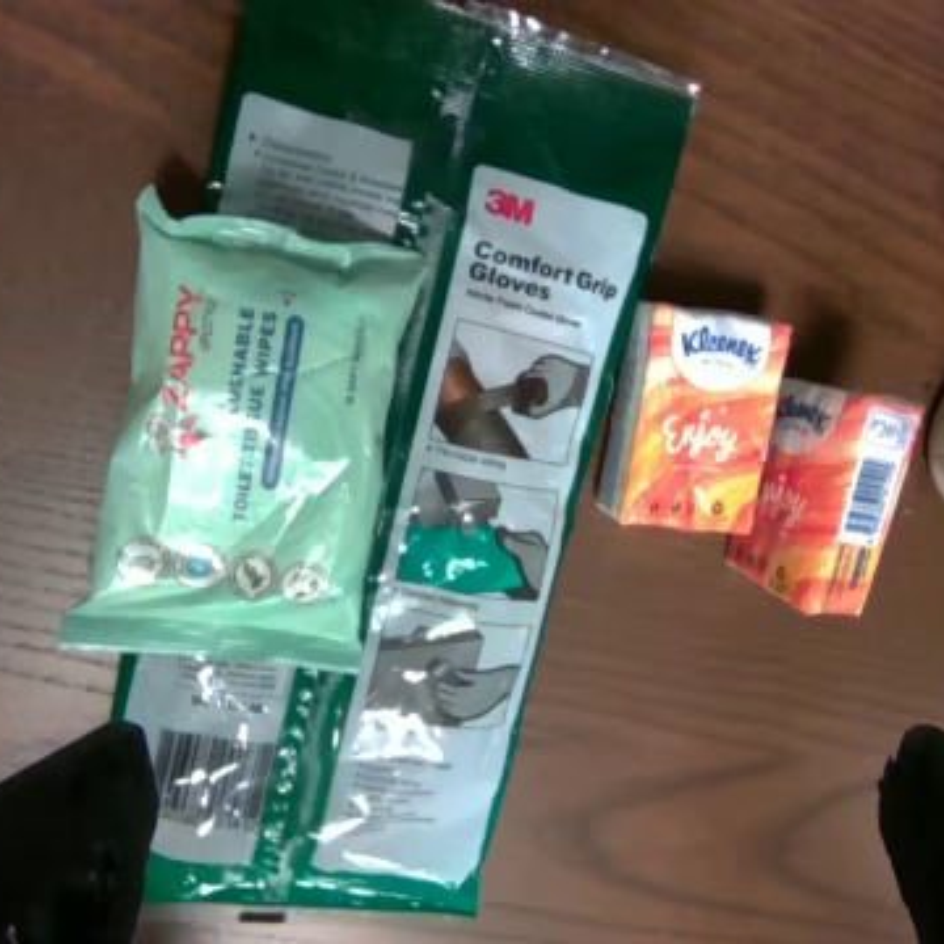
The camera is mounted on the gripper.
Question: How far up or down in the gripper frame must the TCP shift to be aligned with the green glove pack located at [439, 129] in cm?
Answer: up: 5.3

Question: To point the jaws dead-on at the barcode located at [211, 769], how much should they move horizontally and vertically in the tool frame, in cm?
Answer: left: 9.7, then down: 13.4

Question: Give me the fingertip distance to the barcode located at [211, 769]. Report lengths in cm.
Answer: 21.3

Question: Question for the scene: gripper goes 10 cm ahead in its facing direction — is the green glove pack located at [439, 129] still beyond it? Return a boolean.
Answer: True

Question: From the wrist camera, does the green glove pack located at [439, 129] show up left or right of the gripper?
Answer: left

